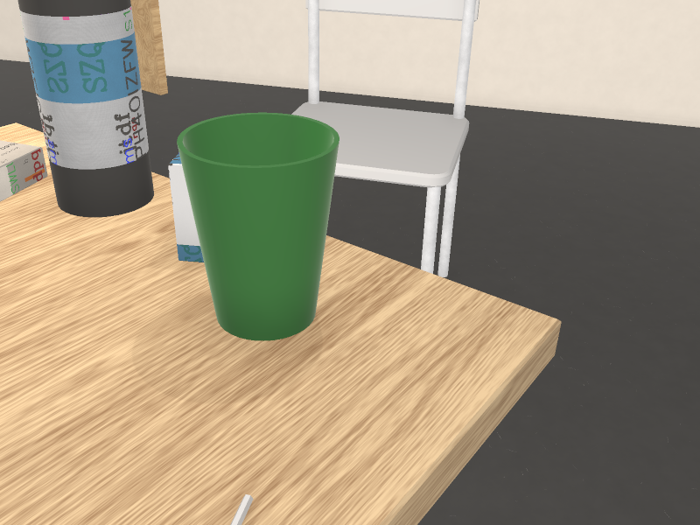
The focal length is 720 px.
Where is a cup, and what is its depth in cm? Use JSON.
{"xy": [261, 216], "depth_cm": 37.0}
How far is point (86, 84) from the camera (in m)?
0.507
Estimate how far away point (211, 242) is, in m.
0.391
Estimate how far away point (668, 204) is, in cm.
248.7
